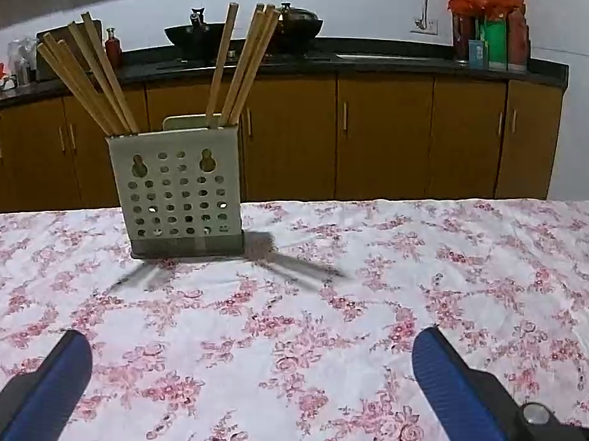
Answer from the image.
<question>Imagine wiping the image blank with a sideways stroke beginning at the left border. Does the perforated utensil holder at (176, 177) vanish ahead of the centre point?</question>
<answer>yes</answer>
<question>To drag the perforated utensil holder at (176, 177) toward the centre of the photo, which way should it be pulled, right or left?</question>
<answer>right</answer>
